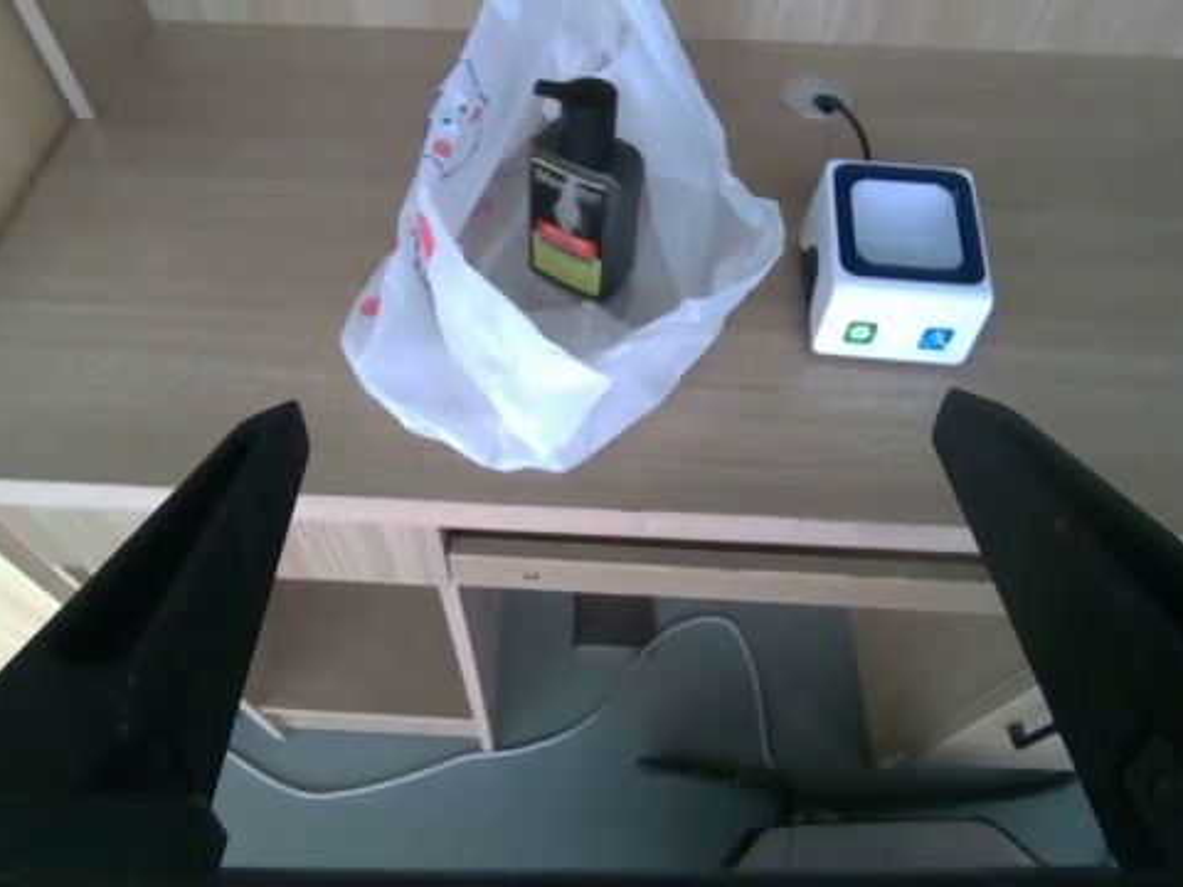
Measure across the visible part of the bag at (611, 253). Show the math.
Actual size: about 17.3 cm
Opposite edges: (420, 161), (731, 311)
Apparent size = sqrt((731 - 420)^2 + (311 - 161)^2) = 345 px
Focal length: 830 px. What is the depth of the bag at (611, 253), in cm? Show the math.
Depth = focal length * actual size / apparent size = 830 * 17.3 / 345 = 41.6 cm
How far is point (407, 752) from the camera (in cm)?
103.7
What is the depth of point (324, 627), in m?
1.015
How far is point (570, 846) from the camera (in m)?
0.974
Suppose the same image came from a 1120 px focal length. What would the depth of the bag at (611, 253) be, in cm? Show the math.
Depth = focal length * actual size / apparent size = 1120 * 17.3 / 345 = 56.2 cm
